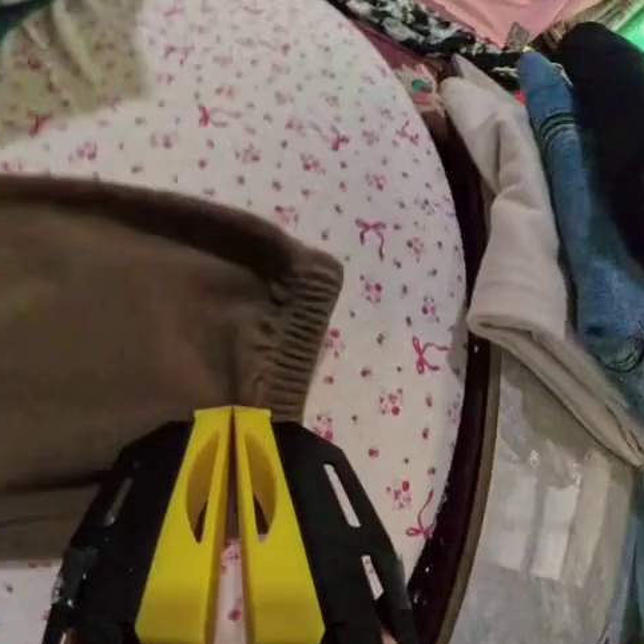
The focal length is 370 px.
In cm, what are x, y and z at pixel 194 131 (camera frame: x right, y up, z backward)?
(-7.9, 13.5, -23.7)

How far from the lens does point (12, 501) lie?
110 millimetres

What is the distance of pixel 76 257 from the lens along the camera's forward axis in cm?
15.8

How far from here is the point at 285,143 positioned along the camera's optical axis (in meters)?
0.266

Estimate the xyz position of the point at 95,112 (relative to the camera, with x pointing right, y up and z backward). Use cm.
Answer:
(-14.1, 15.4, -21.1)

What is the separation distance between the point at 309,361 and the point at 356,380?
5.1 cm

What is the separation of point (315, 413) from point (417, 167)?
241mm

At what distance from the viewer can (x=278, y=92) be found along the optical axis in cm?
28.9

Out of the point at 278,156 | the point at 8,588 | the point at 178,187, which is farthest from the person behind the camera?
the point at 278,156

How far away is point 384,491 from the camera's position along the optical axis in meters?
0.205

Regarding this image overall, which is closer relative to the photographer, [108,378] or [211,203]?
[108,378]

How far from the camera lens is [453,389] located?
0.255 meters

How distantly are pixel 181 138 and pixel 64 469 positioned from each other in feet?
0.709

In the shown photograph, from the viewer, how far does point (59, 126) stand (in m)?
0.196

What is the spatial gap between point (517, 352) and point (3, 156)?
1.167ft

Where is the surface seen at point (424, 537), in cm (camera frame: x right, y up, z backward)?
(7.1, -12.8, -20.7)

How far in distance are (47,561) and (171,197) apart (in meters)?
0.192

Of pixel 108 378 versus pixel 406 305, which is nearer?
pixel 108 378

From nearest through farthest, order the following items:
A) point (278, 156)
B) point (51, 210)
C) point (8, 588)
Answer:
point (8, 588) → point (51, 210) → point (278, 156)

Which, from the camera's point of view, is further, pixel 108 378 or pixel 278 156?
pixel 278 156

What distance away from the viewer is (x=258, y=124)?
26.3 cm

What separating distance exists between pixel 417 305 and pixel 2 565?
29.0 centimetres

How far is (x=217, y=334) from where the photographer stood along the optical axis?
0.173 metres
